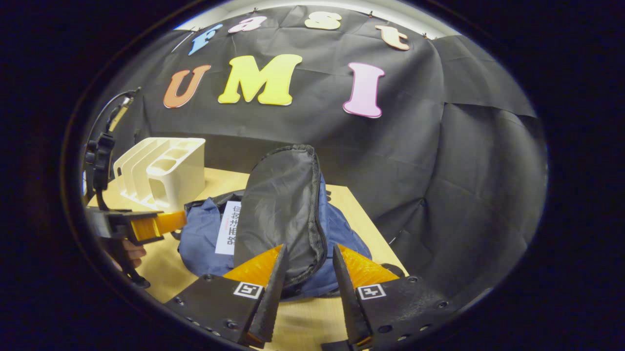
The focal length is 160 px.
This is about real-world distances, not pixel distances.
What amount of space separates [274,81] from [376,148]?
22.35 inches

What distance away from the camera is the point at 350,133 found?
62.5 cm

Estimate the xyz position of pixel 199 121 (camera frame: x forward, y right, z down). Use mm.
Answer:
(582, -536, -386)

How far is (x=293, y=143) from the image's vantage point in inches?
25.54

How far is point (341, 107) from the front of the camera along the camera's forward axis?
569 millimetres

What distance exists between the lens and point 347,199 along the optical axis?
26.44 inches

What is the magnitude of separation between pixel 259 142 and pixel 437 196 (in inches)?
35.21

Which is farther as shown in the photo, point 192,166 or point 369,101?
point 369,101

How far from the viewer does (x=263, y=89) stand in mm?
547

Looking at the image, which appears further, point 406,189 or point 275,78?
point 406,189

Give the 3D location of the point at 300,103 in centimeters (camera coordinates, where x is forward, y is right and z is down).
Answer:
(57.5, -3.7, -40.7)

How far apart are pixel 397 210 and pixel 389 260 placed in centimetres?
52.7

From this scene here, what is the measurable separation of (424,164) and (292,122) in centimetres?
66.7

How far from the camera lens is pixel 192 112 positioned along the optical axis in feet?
1.806

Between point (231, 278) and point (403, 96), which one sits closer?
point (231, 278)

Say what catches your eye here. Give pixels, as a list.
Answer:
- cover (280,208)

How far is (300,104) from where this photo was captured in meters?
0.577

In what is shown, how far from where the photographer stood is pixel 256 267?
3.69 inches
